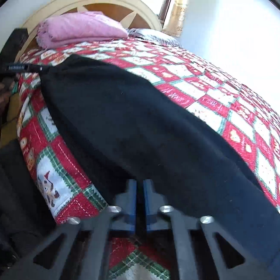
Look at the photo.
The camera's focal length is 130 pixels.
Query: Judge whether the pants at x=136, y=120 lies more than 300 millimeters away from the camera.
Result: no
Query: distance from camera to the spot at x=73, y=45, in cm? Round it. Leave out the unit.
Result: 49
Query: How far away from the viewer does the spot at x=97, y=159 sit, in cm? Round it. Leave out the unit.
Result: 14
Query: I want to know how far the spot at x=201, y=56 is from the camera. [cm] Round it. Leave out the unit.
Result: 183
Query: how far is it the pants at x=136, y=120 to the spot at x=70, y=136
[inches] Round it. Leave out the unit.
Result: 4
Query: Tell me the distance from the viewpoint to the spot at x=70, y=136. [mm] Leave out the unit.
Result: 157
